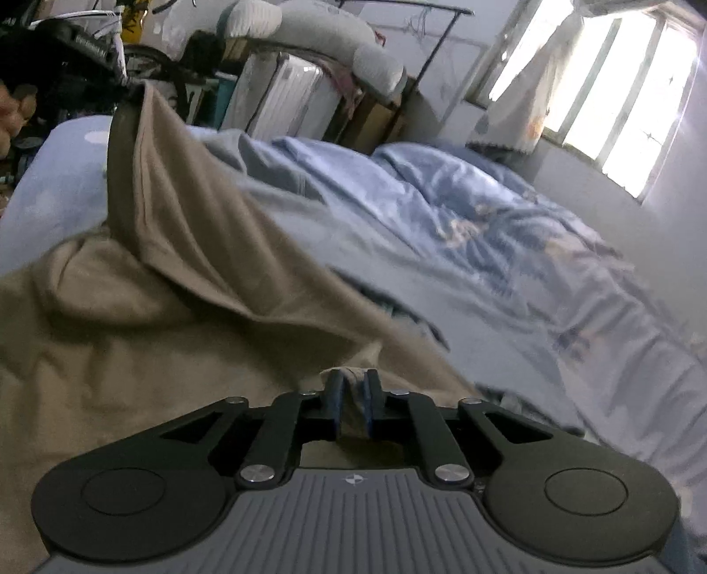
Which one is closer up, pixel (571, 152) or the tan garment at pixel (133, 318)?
The tan garment at pixel (133, 318).
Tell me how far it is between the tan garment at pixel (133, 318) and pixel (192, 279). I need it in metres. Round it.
~0.05 metres.
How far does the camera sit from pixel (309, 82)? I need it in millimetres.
~1039 millimetres.
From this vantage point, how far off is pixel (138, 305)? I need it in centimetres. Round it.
~19 centimetres.
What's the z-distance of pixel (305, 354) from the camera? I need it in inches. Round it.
~8 inches.
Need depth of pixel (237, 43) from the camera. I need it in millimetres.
~1212 millimetres.
